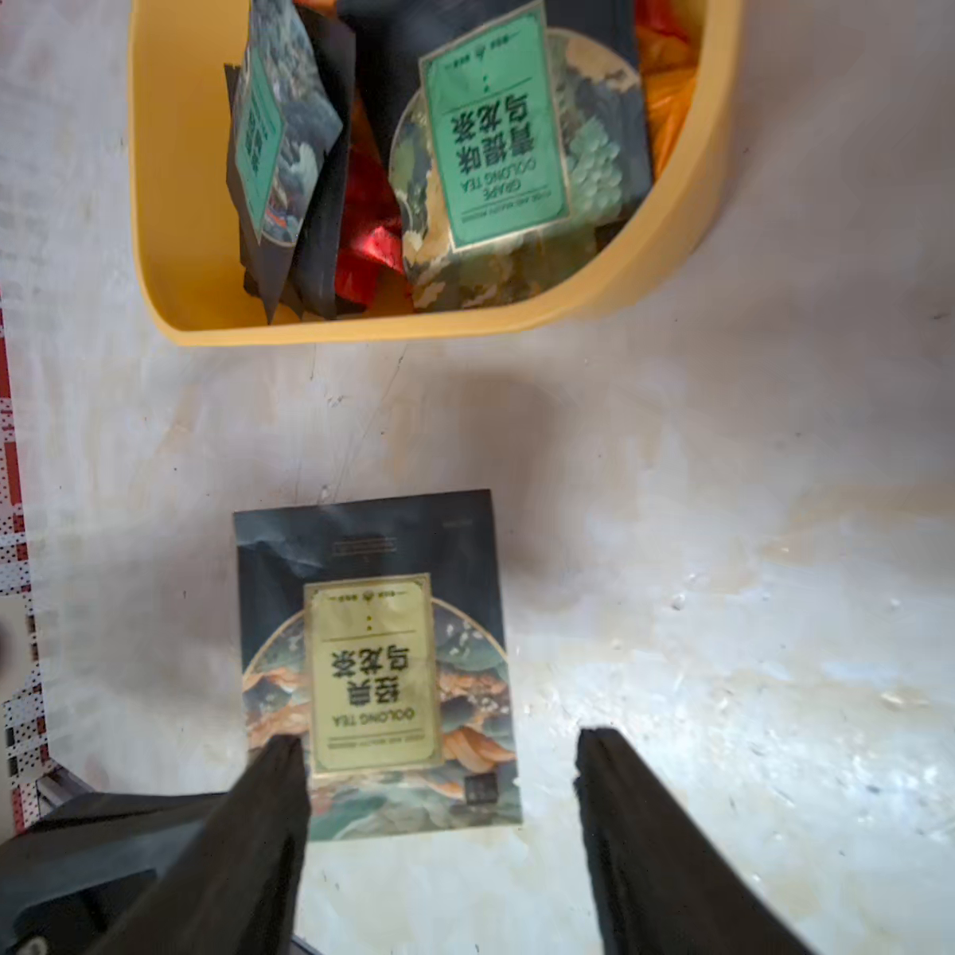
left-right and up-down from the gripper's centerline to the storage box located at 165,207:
left 12.8 centimeters and up 8.0 centimeters
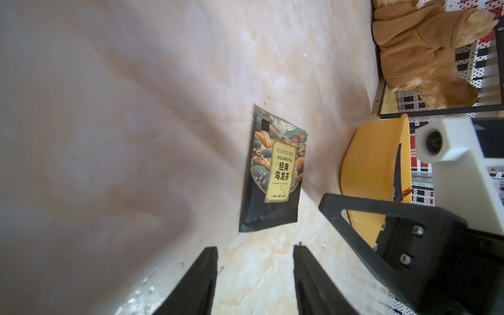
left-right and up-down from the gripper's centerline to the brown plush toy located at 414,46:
right 28.0 centimeters and up 10.8 centimeters
